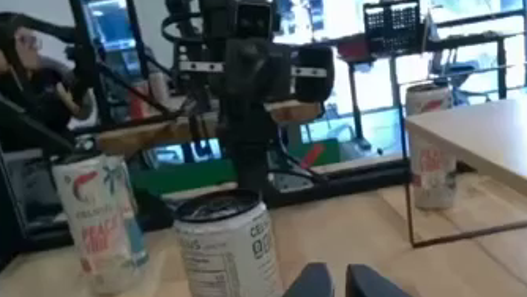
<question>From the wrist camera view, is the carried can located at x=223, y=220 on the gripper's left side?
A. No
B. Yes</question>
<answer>B</answer>
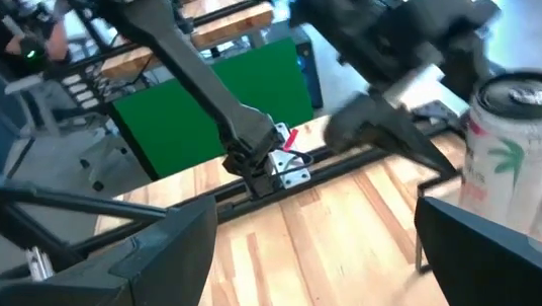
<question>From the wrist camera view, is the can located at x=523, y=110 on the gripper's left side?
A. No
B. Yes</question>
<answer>A</answer>
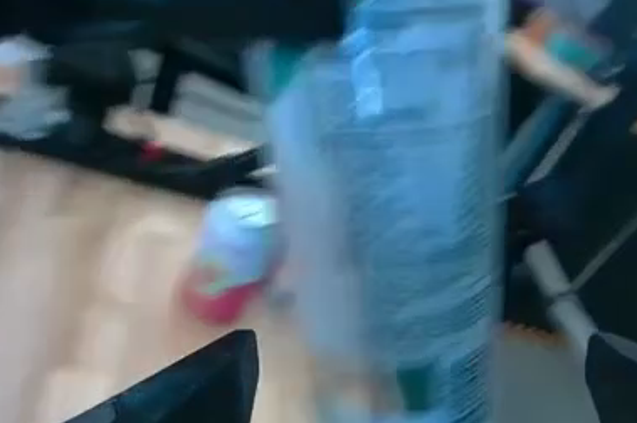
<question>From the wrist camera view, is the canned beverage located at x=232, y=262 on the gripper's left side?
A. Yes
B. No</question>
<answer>A</answer>
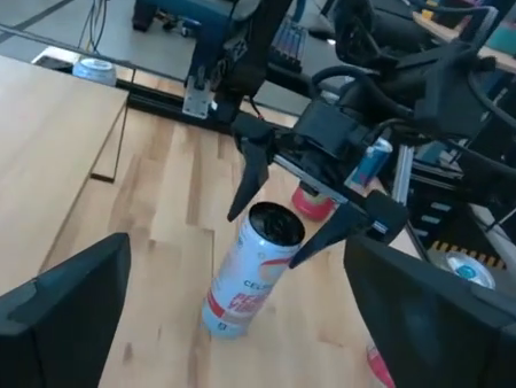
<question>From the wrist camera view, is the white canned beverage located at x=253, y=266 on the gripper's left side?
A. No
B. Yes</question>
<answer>A</answer>
